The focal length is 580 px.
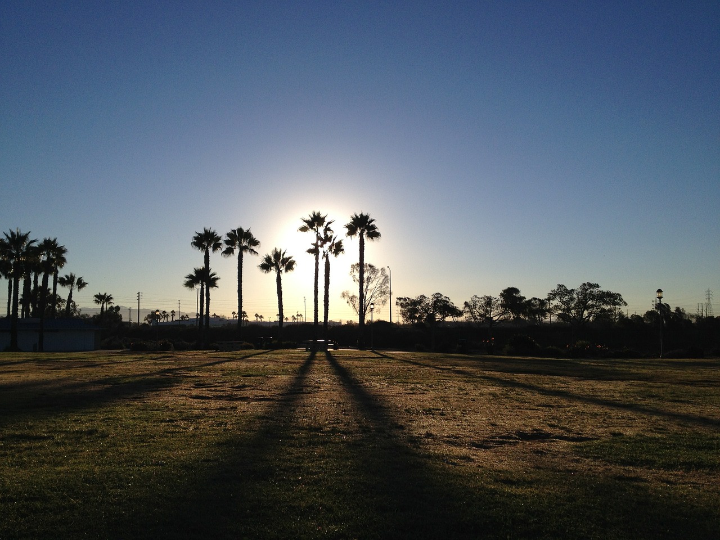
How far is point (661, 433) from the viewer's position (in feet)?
31.9

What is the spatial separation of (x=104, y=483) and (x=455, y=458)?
438 centimetres

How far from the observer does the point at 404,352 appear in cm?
4169

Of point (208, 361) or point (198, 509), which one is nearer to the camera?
point (198, 509)

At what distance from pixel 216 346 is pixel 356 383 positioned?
3083 cm

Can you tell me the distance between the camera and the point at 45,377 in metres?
19.1

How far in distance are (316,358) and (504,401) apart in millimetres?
18998

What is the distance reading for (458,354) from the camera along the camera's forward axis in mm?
40312

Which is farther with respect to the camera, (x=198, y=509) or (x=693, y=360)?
(x=693, y=360)

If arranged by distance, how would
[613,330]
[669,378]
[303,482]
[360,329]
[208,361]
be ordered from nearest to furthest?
[303,482] < [669,378] < [208,361] < [360,329] < [613,330]

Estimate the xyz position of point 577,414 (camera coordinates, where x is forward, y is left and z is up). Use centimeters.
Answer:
(1195, -449, -297)

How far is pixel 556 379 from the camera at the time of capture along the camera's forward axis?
20078 millimetres

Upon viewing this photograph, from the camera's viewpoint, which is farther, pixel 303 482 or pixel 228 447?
pixel 228 447

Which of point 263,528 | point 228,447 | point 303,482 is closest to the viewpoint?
point 263,528

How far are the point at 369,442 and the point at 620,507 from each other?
3.94 m

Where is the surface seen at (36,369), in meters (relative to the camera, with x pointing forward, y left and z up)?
(23.08, 12.87, -3.97)

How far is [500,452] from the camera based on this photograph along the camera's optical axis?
8.39 meters

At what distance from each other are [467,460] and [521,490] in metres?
1.49

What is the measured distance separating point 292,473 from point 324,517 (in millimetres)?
1597

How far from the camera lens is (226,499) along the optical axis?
587 cm

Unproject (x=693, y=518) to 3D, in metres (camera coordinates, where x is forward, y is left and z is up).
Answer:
(5.48, -3.15, -2.35)

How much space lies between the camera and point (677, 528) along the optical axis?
523 centimetres

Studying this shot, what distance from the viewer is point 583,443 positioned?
8984 mm
